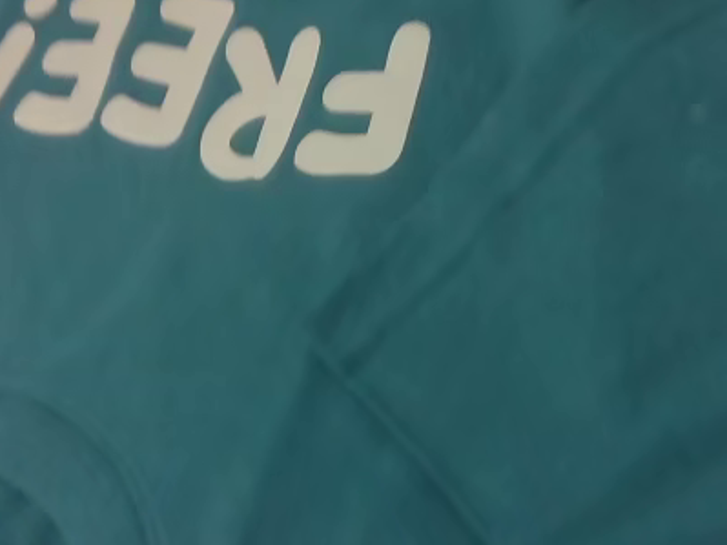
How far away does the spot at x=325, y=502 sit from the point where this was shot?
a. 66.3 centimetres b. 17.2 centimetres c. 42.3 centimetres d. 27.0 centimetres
d.
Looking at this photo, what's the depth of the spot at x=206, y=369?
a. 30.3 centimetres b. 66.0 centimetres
a.
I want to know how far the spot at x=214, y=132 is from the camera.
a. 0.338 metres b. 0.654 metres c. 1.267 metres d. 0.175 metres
a.
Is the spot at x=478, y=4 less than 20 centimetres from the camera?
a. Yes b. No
b.
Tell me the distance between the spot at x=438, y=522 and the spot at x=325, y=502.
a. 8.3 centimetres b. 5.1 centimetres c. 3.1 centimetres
c.
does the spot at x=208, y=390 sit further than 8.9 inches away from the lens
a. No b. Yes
b.
